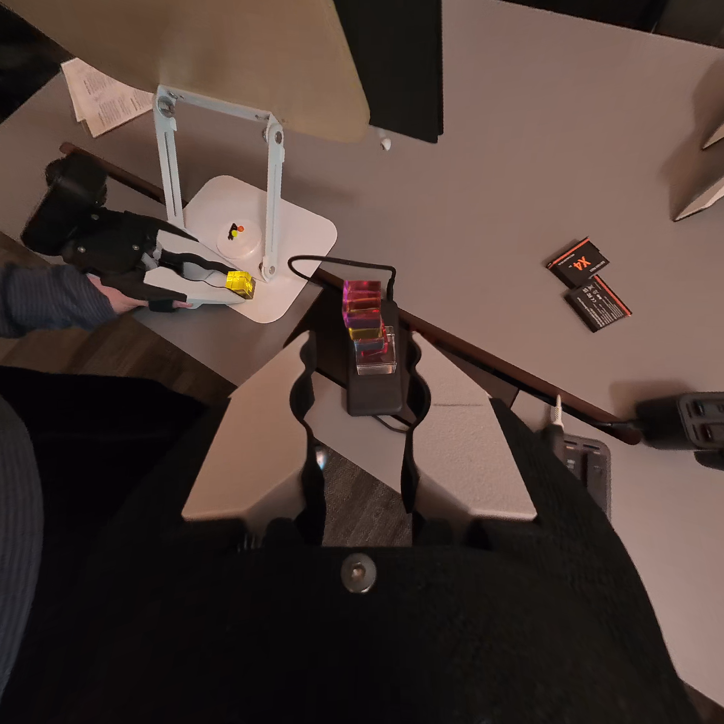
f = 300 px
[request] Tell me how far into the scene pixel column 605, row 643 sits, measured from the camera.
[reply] 1.7 inches.
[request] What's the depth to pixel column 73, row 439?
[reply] 9.1 inches.
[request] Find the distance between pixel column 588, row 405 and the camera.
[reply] 12.4 inches.
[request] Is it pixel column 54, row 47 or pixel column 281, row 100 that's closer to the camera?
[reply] Pixel column 281, row 100.
